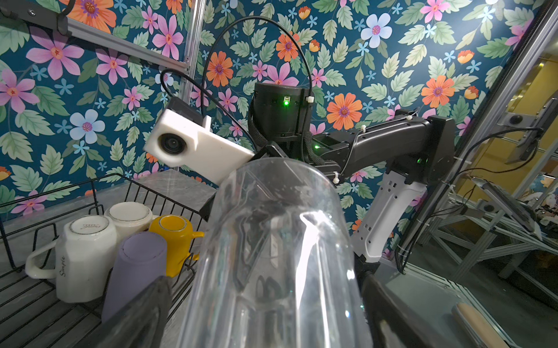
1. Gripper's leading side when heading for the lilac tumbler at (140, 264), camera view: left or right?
Left
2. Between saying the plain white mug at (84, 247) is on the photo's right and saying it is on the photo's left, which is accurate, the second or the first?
The second
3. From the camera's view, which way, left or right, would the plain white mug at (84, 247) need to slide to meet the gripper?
Right
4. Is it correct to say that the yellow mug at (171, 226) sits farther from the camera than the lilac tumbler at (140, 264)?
Yes
